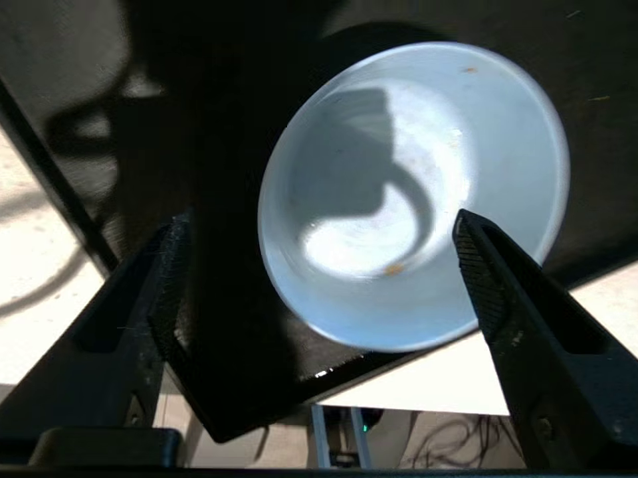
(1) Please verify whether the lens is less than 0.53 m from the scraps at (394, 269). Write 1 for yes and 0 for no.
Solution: 1
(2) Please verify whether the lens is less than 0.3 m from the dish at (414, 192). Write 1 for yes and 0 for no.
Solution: 1
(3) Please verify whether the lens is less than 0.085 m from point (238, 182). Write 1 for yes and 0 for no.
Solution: 0
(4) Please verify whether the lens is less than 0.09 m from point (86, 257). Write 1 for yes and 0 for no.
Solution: 0
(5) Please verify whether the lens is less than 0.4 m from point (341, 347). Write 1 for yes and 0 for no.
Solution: 1
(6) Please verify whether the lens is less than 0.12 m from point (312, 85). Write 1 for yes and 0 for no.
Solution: 0
